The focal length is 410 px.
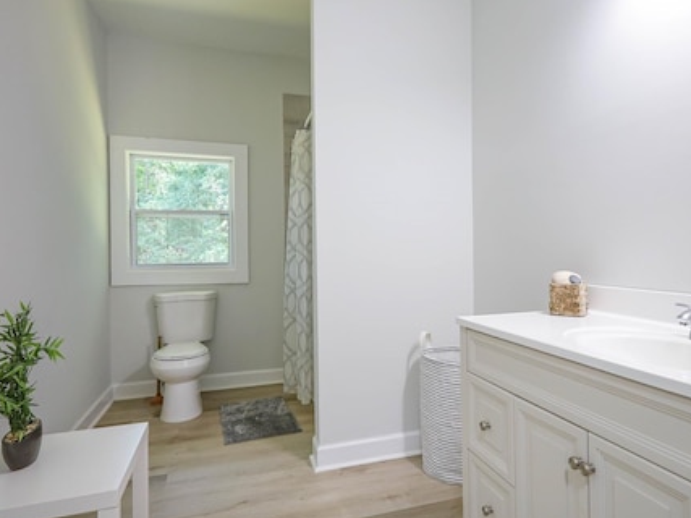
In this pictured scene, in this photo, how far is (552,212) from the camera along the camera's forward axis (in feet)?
5.35

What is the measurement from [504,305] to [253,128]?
7.90 feet

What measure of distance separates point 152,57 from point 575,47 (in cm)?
294

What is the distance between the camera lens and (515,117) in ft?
6.05

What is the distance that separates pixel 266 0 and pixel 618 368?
2.82 m

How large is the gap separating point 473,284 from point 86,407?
7.77 feet

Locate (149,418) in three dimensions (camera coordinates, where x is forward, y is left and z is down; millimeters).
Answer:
(2778, 1224, 1014)

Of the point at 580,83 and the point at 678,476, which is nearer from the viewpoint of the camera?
the point at 678,476

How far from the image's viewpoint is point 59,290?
2233 millimetres

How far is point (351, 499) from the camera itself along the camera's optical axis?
1.77 meters

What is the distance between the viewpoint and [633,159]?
4.17 ft

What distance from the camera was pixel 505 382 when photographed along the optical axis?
1.15 meters

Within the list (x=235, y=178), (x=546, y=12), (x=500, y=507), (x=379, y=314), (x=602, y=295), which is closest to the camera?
(x=500, y=507)

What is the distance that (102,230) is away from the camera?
3.01 m

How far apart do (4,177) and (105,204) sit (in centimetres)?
145

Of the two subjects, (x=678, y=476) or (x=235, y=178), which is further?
(x=235, y=178)

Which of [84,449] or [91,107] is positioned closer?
[84,449]

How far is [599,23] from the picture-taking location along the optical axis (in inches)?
54.4

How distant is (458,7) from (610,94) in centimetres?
118

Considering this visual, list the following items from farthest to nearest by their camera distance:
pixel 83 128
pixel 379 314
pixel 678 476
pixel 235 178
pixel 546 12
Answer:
pixel 235 178
pixel 83 128
pixel 379 314
pixel 546 12
pixel 678 476

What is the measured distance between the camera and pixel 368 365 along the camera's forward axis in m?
2.09

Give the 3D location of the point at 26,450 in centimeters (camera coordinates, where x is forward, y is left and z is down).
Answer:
(127, 89, 54)

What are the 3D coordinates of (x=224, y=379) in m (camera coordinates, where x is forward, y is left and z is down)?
(3.29, 0.91, 0.93)
